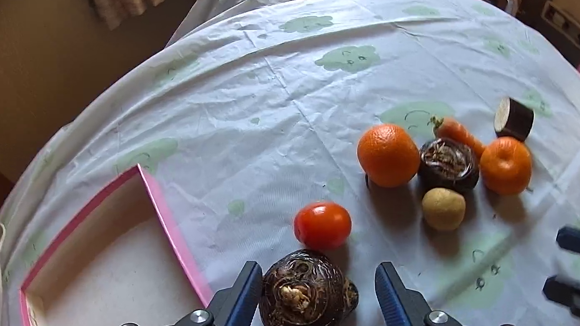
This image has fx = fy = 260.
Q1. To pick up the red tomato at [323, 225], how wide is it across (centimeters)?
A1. Close to 3.0 centimeters.

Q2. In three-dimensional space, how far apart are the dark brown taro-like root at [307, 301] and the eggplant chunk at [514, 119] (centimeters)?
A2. It comes to 19.9 centimeters.

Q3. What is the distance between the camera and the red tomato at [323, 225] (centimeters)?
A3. Roughly 12.7 centimeters from the viewpoint.

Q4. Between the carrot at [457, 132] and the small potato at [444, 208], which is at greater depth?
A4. The carrot is further.

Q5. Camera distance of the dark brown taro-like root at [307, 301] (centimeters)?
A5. Around 10.7 centimeters.

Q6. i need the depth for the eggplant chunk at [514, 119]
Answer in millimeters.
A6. 153 millimeters or so.

